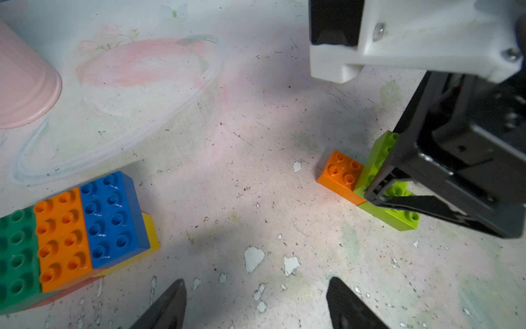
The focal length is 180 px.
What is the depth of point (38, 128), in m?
0.205
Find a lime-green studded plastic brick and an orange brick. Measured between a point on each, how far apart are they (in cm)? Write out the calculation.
Lime-green studded plastic brick: pixel (400, 220), depth ≈ 17.2 cm
Orange brick: pixel (342, 170), depth ≈ 18.2 cm
Difference in the image plane ≈ 6.6 cm
Depth difference = 18.2 - 17.2 = 1.0 cm
Straight-line distance = √(difference in the image plane² + depth difference²) = √(6.6² + 1.0²) = 6.7 cm
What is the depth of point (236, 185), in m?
0.193
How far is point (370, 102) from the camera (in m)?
0.236
